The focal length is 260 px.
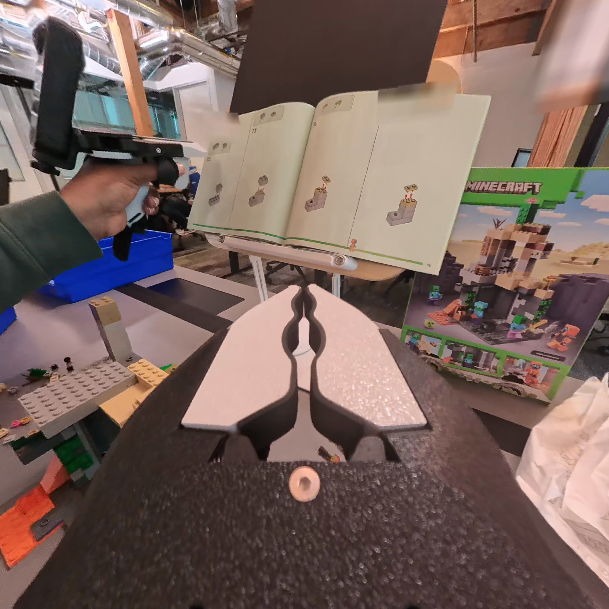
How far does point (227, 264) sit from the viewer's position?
3077mm

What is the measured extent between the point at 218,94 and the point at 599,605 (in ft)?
19.72

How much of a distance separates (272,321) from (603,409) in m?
0.41

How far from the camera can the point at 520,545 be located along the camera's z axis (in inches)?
1.77

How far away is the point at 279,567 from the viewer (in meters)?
0.04

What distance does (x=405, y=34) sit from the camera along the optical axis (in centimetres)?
27.6

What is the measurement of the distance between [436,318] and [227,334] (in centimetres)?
33.7

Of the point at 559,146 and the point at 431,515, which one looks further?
the point at 559,146

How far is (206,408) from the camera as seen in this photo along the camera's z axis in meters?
0.07

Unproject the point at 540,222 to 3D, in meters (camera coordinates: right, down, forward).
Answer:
(0.252, -0.088, 0.273)

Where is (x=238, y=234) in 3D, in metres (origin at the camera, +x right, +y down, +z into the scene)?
(-0.091, -0.097, 0.354)

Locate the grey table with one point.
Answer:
(204,283)

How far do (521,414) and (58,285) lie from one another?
81.6cm

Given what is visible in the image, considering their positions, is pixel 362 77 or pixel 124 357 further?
pixel 362 77

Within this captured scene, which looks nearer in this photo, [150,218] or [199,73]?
[150,218]

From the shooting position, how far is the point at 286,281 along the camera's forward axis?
8.481ft

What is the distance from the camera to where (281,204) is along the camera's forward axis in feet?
1.08

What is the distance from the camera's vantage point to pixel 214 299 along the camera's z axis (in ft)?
1.92
